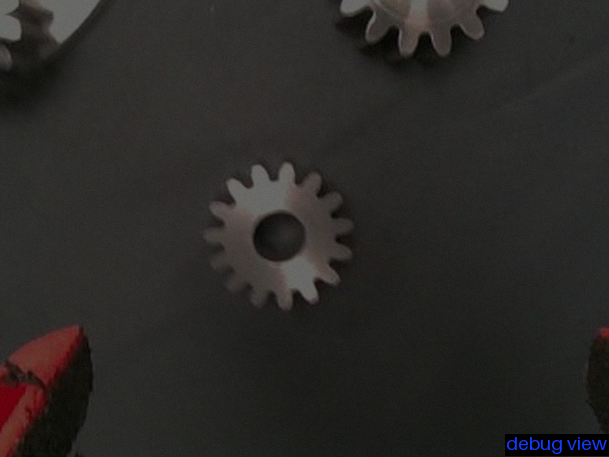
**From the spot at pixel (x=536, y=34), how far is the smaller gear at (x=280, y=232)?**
9.7 cm

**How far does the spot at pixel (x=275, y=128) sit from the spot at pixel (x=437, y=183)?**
5.3 cm

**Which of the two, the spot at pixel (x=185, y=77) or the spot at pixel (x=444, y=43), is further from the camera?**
The spot at pixel (x=185, y=77)

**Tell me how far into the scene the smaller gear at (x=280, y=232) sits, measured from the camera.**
19.8 cm

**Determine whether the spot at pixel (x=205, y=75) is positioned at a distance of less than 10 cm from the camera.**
No

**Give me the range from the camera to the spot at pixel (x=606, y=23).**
19.5 cm

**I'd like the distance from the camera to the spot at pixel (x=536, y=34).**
19.5 cm

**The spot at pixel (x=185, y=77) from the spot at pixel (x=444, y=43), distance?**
7.7 cm

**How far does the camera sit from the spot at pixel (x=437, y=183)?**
20.3 cm

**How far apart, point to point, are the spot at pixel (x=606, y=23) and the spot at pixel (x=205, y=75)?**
12.2 cm

